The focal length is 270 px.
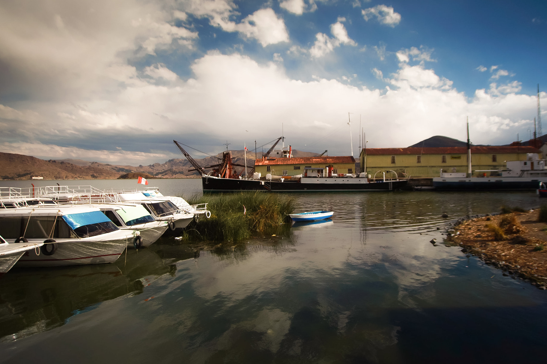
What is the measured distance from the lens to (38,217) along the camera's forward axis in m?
10.4

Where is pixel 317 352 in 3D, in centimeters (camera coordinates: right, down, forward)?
(89, 346, 549)

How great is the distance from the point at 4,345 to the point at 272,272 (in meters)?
7.08

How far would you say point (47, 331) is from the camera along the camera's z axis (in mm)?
6750

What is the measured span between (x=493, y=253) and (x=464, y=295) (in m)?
4.32

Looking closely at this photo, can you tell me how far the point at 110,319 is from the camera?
7.19 meters

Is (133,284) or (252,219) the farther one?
(252,219)

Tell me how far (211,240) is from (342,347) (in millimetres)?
10833

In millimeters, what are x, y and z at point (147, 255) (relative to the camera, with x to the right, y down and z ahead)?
(-5844, 3454, 12844)

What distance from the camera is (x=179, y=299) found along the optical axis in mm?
8152

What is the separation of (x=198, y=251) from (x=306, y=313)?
25.8 feet

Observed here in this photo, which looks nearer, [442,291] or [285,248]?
[442,291]

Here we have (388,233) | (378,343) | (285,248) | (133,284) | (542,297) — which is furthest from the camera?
(388,233)

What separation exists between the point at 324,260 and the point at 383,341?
18.3 ft

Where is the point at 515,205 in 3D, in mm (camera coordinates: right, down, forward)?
(23902, 2337, 26084)

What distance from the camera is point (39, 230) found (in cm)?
1037

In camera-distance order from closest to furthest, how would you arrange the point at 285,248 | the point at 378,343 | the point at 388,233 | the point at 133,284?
the point at 378,343, the point at 133,284, the point at 285,248, the point at 388,233

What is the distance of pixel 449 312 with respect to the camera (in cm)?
669

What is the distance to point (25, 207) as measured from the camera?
11279mm

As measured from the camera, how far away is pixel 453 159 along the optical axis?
5725cm

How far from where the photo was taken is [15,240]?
33.0 ft

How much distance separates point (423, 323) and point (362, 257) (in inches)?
203

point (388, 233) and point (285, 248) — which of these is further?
point (388, 233)
